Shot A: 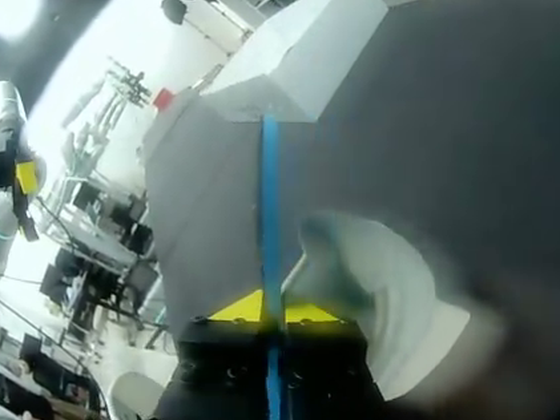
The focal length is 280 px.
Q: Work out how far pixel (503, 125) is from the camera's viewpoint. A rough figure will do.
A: Pixel (503, 125) sits about 171 mm away.
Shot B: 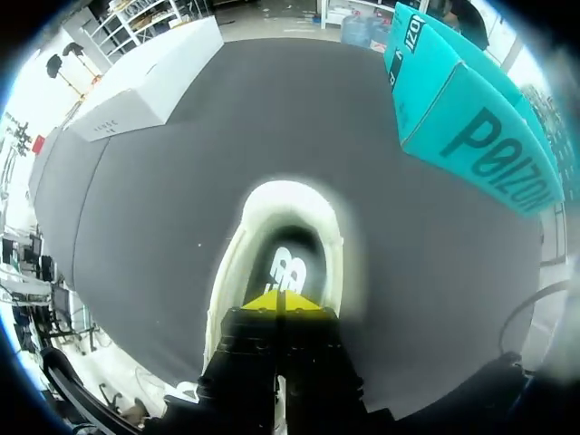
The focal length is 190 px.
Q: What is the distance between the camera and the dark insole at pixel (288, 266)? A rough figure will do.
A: I'd estimate 143 mm.
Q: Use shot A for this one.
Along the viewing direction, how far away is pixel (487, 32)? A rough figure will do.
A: Depth: 210 mm.
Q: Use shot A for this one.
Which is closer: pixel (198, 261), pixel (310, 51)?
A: Pixel (310, 51), it seems.
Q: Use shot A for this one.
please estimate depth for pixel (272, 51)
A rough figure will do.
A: Estimated at 393 mm.
